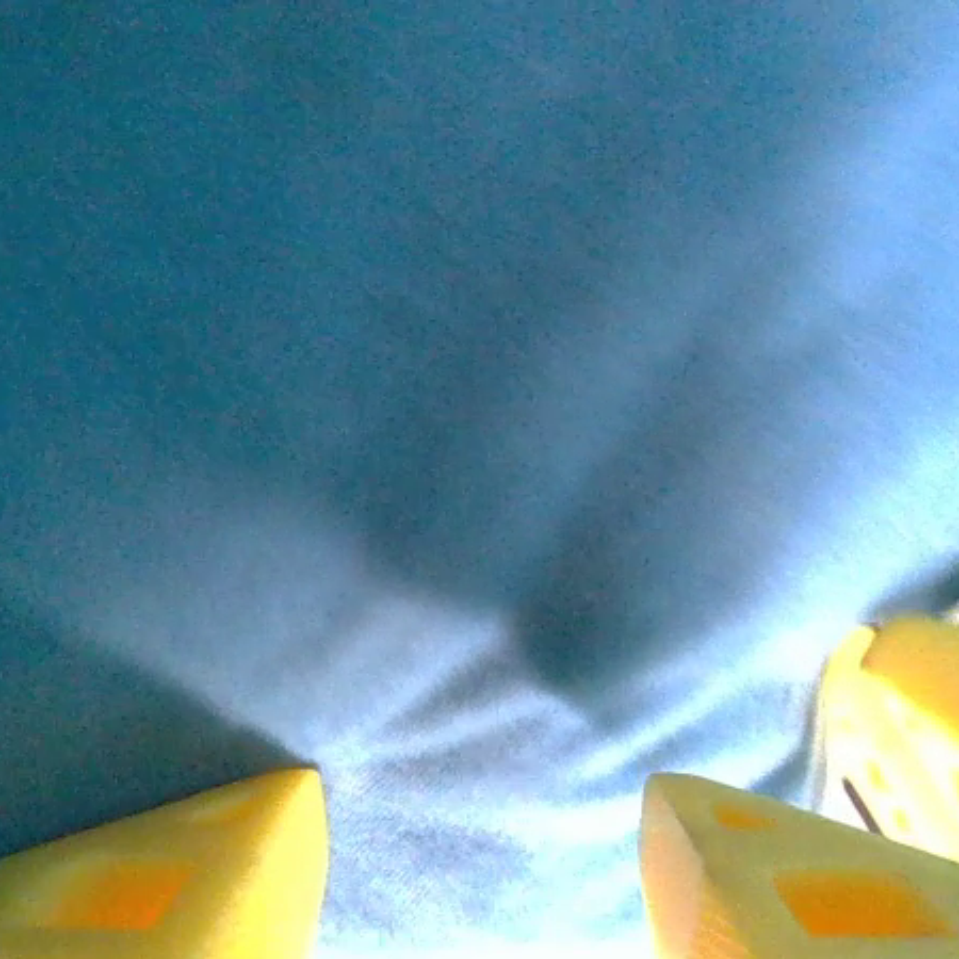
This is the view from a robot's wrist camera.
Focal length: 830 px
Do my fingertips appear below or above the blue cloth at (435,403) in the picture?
Below.
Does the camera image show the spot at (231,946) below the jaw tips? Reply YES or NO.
YES.
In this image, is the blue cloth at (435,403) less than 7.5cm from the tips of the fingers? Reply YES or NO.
YES.
